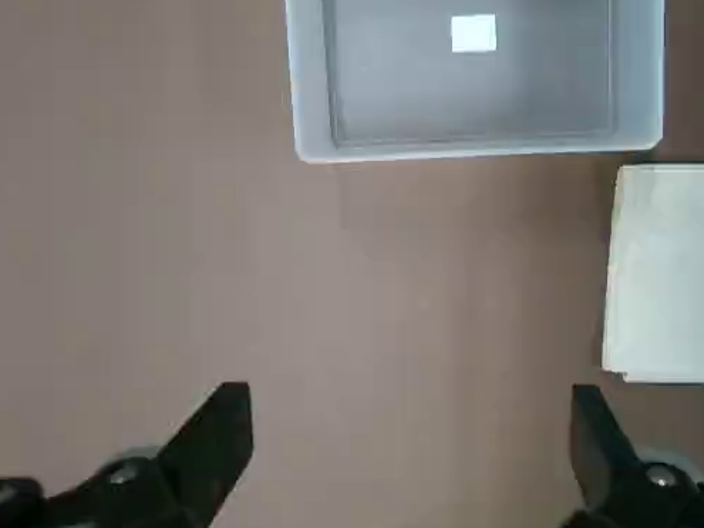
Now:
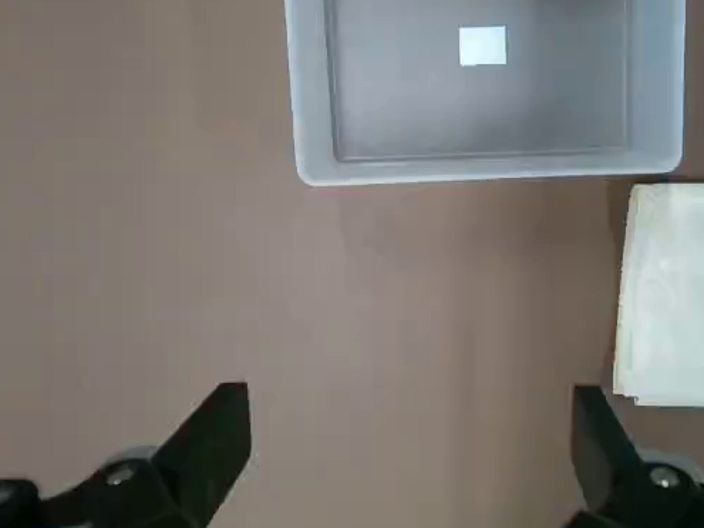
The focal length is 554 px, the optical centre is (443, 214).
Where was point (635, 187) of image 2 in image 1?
[621, 167]
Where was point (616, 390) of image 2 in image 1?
[605, 366]
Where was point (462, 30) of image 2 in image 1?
[455, 19]
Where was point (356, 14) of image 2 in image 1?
[353, 5]
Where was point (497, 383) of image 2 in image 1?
[491, 360]
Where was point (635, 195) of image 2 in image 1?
[621, 175]
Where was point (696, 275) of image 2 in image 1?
[682, 253]
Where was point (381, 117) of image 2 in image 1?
[378, 102]
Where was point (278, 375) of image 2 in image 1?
[279, 353]
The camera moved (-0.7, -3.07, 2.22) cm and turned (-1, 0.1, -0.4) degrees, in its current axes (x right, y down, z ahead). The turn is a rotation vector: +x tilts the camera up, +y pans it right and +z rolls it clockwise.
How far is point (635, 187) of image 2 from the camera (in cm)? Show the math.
Match in image 1: (621, 167)
Lens distortion: small
Corrected for the turn = (621, 167) rotated by (1, -0.1, 0.4) degrees = (621, 159)
Parallax in y = 159 − 187 = -28 px
Pixels from centre = 159 − 214 = -55 px
Depth = (focal length × move down − pixels from centre × move ahead) ÷ parallax = (554 × (-3.07) − (-55) × 2.22) ÷ (-28) = (-1700.78 − (-122.1)) ÷ (-28) = -1578.68 ÷ (-28) = 56.4 cm
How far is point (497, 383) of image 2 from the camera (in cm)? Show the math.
Match in image 1: (491, 360)
Lens distortion: small
Corrected for the turn = (491, 360) rotated by (1, -0.1, 0.4) degrees = (489, 350)
Parallax in y = 350 − 383 = -33 px
Pixels from centre = 350 − 214 = 136 px
Depth = (focal length × move down − pixels from centre × move ahead) ÷ parallax = (554 × (-3.07) − 136 × 2.22) ÷ (-33) = (-1700.78 − 301.92) ÷ (-33) = -2002.7 ÷ (-33) = 60.7 cm
